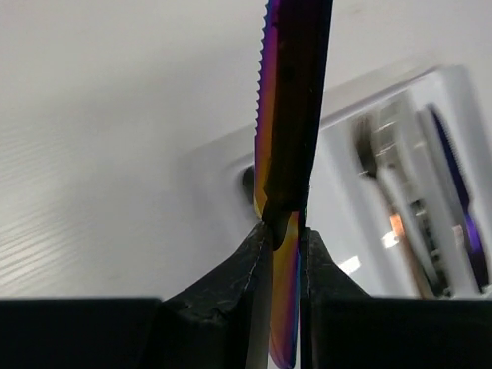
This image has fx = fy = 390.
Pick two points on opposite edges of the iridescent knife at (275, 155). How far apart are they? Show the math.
True size ≈ 1.9 cm
Opposite edges: (255, 153), (312, 160)
Apparent size = √((312 − 255)² + (160 − 153)²) = 57 px
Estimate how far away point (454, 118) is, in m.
0.41
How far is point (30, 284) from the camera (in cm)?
24.1
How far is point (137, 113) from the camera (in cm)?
26.8
